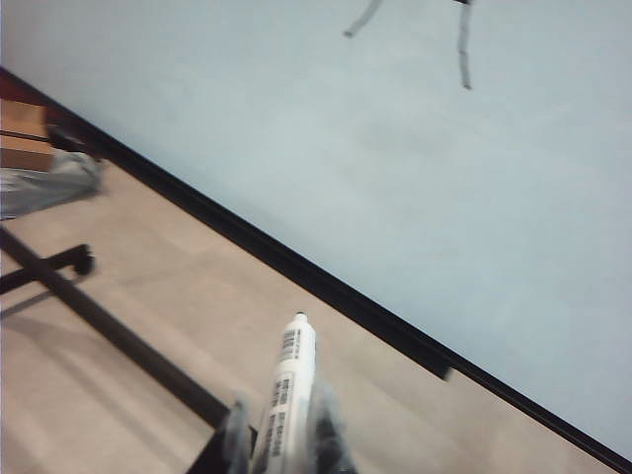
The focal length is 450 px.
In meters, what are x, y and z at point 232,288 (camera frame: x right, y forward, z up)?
(-0.281, 1.414, -0.168)

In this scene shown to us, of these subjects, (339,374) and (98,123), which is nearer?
(98,123)

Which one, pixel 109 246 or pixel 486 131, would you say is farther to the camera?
pixel 109 246

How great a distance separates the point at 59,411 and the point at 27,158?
0.87 m

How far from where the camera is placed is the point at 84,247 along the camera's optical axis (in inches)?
49.91

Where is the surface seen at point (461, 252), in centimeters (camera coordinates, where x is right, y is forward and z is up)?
(11.7, 37.6, -1.4)

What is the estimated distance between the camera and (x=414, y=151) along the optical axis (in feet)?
1.21

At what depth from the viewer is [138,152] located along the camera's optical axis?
0.57 m

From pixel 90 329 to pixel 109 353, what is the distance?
0.322 feet

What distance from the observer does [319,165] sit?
424 mm

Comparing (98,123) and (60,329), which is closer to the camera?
(98,123)

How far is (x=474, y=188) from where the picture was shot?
35.1 centimetres

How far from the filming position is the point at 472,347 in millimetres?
402

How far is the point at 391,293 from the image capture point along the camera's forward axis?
0.43 meters

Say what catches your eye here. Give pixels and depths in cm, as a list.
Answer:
- black frame bar (110,331): 79.1 cm
- pen (288,379): 10.8 cm
- whiteboard (395,178): 38.5 cm

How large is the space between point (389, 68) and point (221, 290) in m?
1.14

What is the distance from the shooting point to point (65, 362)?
1.09 metres

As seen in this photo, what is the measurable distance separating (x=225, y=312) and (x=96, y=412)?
1.379ft
